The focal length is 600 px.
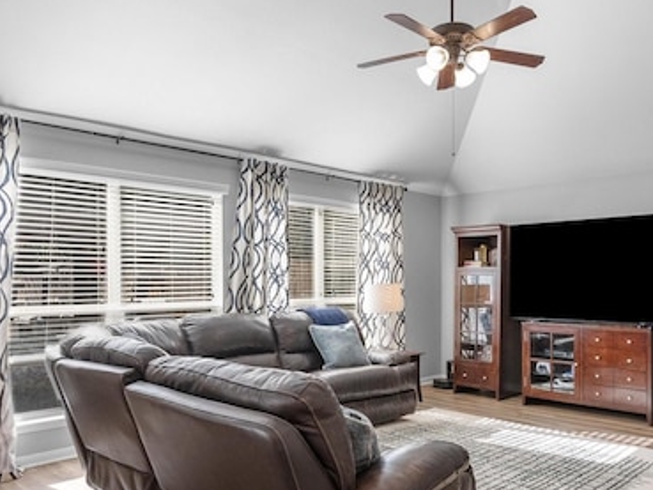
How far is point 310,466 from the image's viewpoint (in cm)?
199

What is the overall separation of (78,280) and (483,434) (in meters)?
3.55

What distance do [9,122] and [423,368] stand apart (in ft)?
17.1

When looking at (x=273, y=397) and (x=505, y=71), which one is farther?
(x=505, y=71)

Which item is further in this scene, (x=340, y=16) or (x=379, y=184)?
(x=379, y=184)

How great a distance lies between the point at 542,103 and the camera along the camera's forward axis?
18.9 feet

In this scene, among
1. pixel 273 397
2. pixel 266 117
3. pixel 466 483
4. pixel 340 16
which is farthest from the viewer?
pixel 266 117

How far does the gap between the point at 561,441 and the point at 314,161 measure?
11.7 ft

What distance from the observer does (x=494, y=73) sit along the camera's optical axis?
18.8 feet

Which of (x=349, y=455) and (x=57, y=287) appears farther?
(x=57, y=287)

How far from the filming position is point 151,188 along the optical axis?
524 cm

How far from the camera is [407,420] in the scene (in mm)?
5476

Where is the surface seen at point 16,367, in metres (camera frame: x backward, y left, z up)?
(-4.56, 2.31, -0.92)

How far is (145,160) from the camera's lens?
5.22 metres

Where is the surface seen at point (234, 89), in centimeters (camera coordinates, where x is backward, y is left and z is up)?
(-486, 71, 121)

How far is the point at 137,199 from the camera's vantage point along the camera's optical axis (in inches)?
205

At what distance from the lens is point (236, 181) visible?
5783 mm

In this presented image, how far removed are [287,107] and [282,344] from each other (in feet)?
6.78

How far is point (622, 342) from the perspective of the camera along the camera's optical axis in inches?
216

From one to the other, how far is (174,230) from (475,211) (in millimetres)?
3832

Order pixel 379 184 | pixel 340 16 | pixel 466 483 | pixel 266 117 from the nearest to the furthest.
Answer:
pixel 466 483
pixel 340 16
pixel 266 117
pixel 379 184

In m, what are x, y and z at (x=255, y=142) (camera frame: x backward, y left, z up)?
(-5.64, 0.64, 0.93)

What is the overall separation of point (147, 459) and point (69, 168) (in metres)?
2.76
